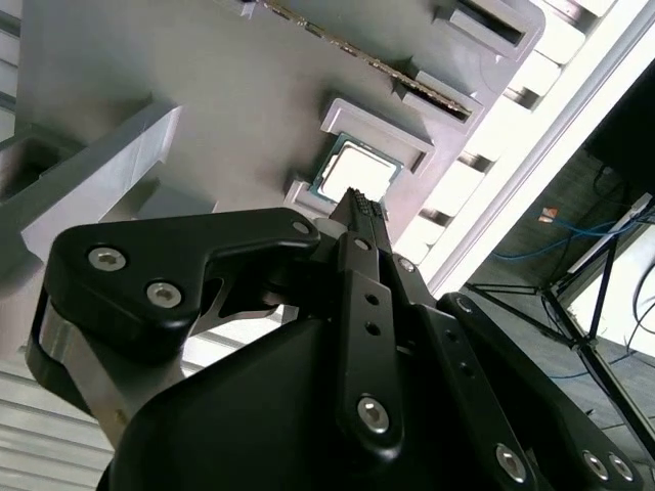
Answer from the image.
distance camera the cpu at (354, 172)
Answer in centimetres. No need to be exact.

21

In the actual world, the cpu at (354, 172) is how far from the spot at pixel (78, 269), in centimetres? No need to be exact.

16

Find the real distance, not the image one, between the spot at pixel (74, 385) and the spot at pixel (46, 289). Answer in centimetres. No need to be exact.

2

